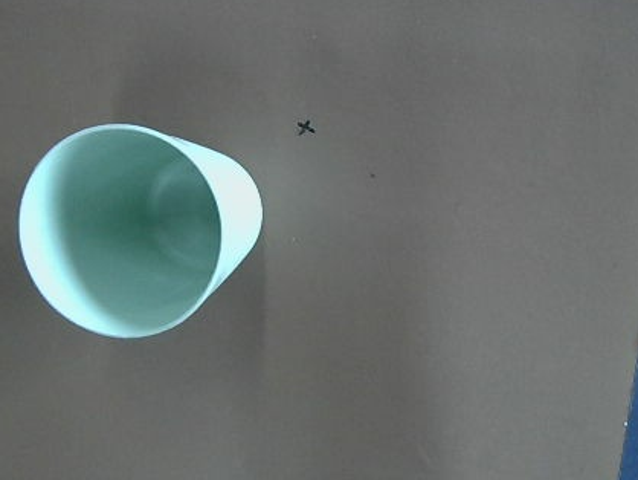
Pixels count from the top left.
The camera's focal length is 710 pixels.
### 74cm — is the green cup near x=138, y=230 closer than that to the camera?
Yes.

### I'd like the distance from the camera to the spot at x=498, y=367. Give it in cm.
It's 31.9cm away.

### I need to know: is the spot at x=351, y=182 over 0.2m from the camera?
Yes.

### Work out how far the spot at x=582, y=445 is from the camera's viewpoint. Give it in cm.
Approximately 31.6cm.

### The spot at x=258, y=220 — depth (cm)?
Depth: 32.5cm.

